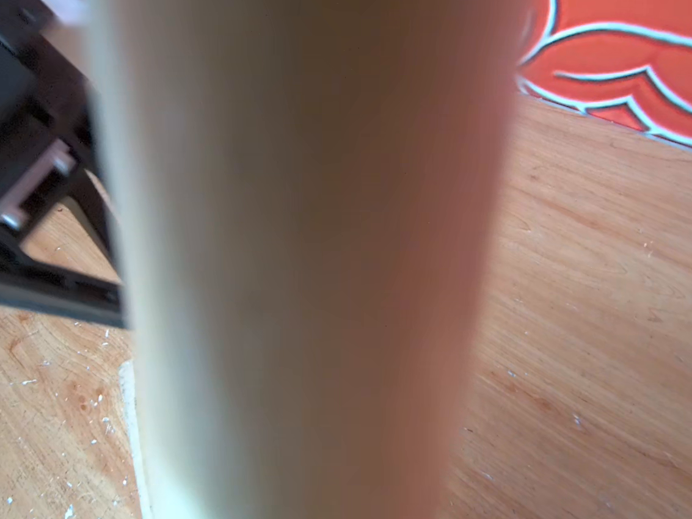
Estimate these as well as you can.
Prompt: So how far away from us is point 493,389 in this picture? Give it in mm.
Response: about 259 millimetres

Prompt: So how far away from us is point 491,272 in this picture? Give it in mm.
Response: about 306 millimetres

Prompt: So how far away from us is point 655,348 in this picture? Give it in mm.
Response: about 280 millimetres

